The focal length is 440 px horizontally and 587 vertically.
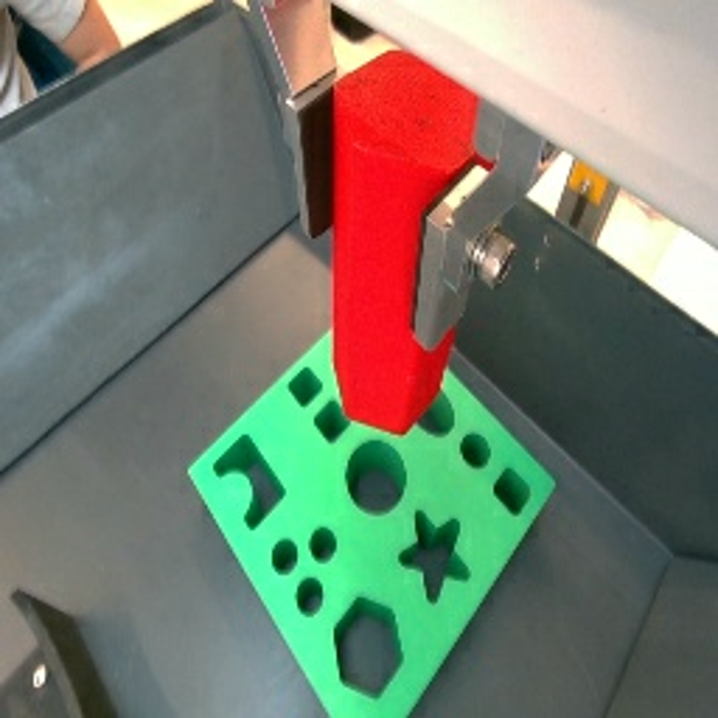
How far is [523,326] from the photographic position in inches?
16.55

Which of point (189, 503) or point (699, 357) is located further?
point (189, 503)

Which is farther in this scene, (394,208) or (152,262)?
(152,262)

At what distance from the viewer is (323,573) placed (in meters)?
0.345

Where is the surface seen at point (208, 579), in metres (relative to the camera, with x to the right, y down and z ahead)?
(-0.127, 0.148, 0.390)

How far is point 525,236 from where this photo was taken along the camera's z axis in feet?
1.257

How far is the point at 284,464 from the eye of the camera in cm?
38.6

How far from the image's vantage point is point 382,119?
0.414ft

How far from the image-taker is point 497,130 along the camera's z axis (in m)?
0.102

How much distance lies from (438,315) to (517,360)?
33.8cm

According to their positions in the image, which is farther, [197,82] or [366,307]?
[197,82]

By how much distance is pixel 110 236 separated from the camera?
0.475 meters

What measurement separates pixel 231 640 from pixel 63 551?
175 millimetres

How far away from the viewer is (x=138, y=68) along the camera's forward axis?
1.535 ft

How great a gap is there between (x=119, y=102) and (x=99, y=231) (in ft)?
0.346

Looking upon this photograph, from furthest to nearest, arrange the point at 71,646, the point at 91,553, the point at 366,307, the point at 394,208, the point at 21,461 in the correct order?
the point at 21,461 > the point at 91,553 > the point at 71,646 > the point at 366,307 > the point at 394,208

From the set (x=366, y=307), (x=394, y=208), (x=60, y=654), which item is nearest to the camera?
(x=394, y=208)

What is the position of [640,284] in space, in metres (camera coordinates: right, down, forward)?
(0.223, -0.043, 0.333)

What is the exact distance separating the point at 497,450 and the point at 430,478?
0.212ft

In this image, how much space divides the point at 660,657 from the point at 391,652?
0.210 m

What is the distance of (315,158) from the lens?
0.140 meters

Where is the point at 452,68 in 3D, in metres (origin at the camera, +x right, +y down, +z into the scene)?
(0.018, -0.039, 0.079)

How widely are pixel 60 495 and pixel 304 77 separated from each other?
0.434 meters
